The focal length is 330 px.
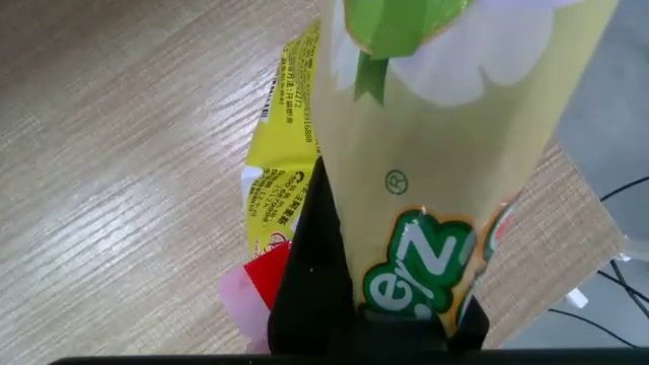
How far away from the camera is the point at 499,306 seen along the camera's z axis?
18.6cm

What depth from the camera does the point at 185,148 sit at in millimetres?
173

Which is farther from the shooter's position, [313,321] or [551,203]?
[551,203]

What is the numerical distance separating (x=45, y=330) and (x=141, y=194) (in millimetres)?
83

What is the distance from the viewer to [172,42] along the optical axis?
0.173 m

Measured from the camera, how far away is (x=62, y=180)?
0.168m

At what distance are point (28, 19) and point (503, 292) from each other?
0.292 m

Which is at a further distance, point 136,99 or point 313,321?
point 136,99

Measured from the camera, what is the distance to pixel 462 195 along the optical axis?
55mm

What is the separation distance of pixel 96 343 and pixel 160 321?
3.3 centimetres

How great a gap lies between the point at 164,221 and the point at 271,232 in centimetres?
8.6

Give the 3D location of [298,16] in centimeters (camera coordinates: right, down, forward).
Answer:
(-1.4, -8.9, 17.9)

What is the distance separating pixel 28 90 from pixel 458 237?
8.40 inches

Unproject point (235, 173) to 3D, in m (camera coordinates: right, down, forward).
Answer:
(-0.047, -0.004, 0.175)

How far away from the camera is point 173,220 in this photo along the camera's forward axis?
0.562 feet

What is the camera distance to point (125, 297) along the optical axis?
0.553ft

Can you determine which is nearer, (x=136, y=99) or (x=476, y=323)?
(x=476, y=323)

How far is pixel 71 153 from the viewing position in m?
0.168

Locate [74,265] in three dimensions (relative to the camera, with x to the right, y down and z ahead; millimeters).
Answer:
(-127, 43, 167)

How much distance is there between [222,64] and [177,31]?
29mm

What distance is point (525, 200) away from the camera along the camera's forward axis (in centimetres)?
18.9
